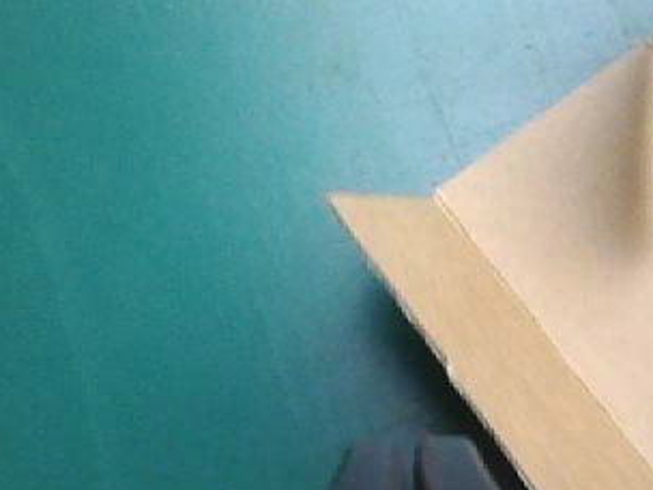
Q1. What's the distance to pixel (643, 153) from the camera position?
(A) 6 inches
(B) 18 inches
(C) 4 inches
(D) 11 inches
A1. D

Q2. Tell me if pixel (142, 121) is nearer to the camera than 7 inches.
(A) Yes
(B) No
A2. B

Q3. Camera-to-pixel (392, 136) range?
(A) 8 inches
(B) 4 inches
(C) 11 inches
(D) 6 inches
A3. C

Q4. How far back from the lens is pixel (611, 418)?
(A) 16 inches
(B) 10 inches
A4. B

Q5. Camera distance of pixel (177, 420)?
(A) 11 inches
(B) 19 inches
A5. A

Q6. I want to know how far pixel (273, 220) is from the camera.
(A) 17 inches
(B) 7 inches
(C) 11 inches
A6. C

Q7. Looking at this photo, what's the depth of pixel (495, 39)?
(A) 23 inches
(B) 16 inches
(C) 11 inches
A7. C

